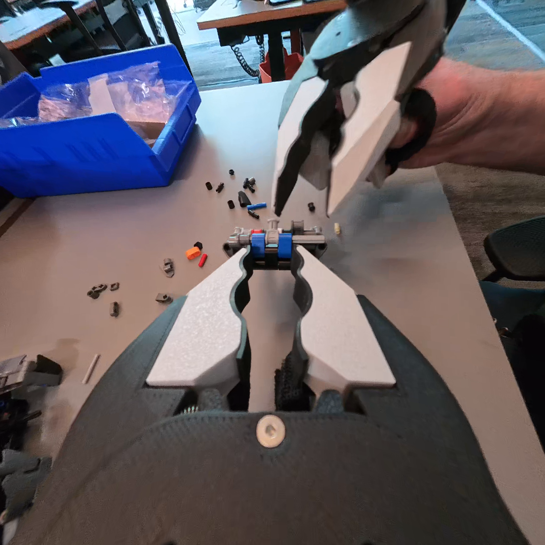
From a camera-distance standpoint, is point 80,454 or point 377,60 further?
point 377,60

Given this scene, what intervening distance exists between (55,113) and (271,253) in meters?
0.509

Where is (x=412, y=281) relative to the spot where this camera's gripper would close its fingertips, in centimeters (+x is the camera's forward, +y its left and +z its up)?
(5.3, -12.6, -2.3)

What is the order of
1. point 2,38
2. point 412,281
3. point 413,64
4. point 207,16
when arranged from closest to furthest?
point 413,64
point 412,281
point 207,16
point 2,38

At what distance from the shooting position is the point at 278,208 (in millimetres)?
147

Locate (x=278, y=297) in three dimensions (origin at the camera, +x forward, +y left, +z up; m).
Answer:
(0.215, -0.005, -0.024)

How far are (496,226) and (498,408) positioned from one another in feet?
4.304

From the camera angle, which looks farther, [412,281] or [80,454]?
[412,281]

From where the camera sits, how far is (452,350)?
0.172m

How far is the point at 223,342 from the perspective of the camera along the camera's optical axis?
73mm

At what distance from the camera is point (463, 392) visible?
6.20 inches

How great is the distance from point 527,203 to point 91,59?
66.65 inches

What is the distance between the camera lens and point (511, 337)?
0.189 meters

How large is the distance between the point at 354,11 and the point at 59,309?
0.368m

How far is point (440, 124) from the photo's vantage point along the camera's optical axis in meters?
0.176

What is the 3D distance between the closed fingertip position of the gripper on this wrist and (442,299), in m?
0.153

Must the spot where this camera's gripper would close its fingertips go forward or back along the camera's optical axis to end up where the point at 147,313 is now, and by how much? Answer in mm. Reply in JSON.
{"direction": "forward", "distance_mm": 74}

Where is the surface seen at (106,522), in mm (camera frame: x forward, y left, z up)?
(38, 28, -42)

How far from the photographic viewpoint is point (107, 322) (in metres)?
0.227

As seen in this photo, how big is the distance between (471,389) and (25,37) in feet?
8.137

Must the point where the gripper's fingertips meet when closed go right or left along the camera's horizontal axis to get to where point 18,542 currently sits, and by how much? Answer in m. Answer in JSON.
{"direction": "left", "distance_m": 0.043}

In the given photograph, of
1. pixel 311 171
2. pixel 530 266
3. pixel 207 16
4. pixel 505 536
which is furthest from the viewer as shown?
pixel 207 16

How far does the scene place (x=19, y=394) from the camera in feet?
0.657

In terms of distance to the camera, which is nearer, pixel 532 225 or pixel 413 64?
pixel 413 64

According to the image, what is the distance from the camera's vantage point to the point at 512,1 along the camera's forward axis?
242.1 cm

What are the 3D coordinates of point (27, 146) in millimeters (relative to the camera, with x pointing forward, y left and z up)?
(281, 301, 155)

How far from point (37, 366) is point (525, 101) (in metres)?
0.436
